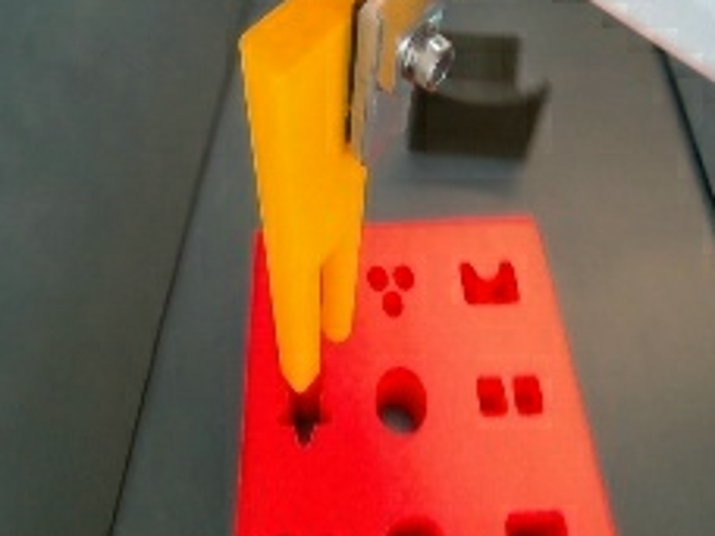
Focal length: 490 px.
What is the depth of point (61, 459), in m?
0.336
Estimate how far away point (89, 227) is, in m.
0.393
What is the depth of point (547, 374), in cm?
33.9
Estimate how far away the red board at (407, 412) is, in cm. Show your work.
Real size ≈ 22.6 cm
Opposite edges: (246, 412), (581, 412)
Size in pixels = 581 - 246 = 335 px
Distance = focal length * real size / size in pixels = 490 * 22.6 / 335 = 33.1 cm
